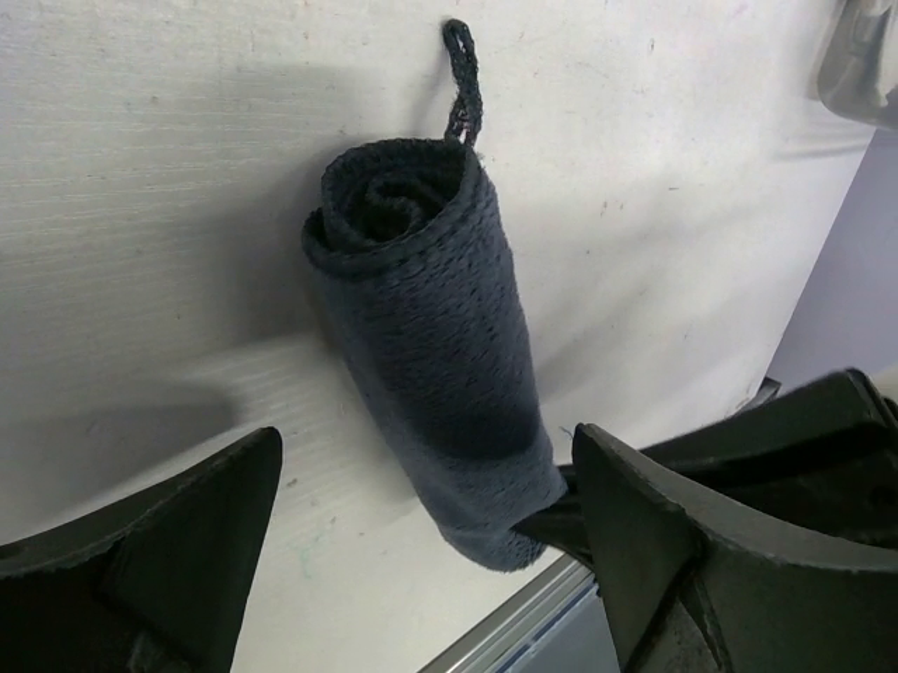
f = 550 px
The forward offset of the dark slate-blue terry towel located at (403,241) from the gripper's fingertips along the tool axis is 0.9 cm.
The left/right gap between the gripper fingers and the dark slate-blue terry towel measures 0.3 cm to the left.
